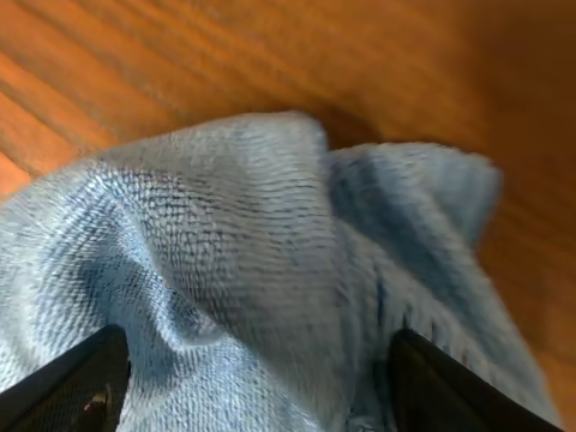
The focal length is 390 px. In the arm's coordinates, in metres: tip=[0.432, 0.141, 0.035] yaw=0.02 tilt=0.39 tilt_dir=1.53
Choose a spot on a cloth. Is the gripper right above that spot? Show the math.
Cloth: at (263, 247)
Going straight down, the gripper lands at: (254, 357)
Offset right in the image ≈ 0.003 m
Offset up in the image ≈ 0.027 m
Image right, in the arm's axes = (cos(yaw), sin(yaw)) = (cos(0.02), sin(0.02)) = (1.000, 0.020)
Image up, in the arm's axes = (-sin(yaw), cos(yaw)) = (-0.020, 1.000)
Move = offset right · image right + offset up · image up = 0.003 · (1.000, 0.020) + 0.027 · (-0.020, 1.000) = (0.002, 0.027) m
Target = tip + move = (0.432, 0.141) + (0.002, 0.027) = (0.434, 0.168) m
Distance to move = √(0.002² + 0.027²) = 0.027 m
Lined up (within 0.02 m)? 0.027 ≥ 0.02, so no
